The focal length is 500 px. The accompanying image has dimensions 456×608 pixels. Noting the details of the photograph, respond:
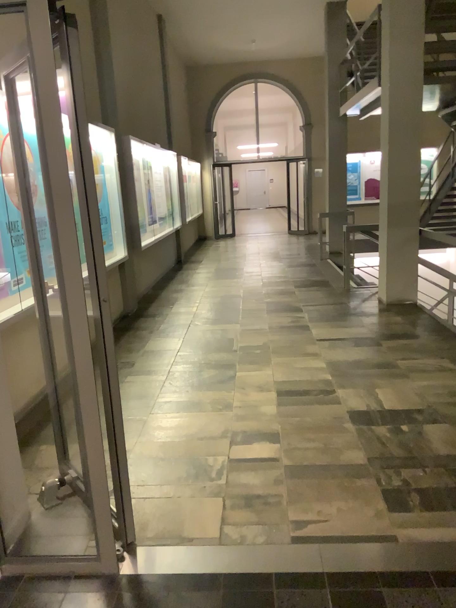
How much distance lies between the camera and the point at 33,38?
1.61 m

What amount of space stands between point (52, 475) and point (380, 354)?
2.92m

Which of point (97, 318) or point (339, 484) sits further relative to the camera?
point (339, 484)

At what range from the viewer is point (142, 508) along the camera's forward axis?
7.91 ft

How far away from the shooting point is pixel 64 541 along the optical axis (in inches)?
86.0

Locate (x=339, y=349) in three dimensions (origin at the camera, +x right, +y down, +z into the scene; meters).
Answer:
(1.02, 0.47, 4.55)

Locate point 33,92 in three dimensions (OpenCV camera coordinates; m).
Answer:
(-0.63, -0.67, 1.64)

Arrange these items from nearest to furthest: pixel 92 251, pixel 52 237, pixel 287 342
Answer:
pixel 52 237, pixel 92 251, pixel 287 342

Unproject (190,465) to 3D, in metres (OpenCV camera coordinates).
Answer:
(-0.20, 0.93, 2.78)

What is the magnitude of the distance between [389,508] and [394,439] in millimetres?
665

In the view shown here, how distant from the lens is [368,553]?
204cm

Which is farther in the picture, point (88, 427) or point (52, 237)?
point (88, 427)

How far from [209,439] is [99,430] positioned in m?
1.22

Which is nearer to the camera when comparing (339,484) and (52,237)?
(52,237)

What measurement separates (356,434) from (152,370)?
1.91 metres

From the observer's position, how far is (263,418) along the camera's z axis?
3297 millimetres

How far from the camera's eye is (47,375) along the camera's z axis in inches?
76.4

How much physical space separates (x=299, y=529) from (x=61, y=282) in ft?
4.77

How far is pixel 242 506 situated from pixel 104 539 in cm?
66

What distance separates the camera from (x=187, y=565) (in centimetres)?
201

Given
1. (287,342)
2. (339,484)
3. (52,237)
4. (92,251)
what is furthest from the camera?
(287,342)

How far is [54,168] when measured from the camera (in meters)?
1.70

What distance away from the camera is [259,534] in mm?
2172
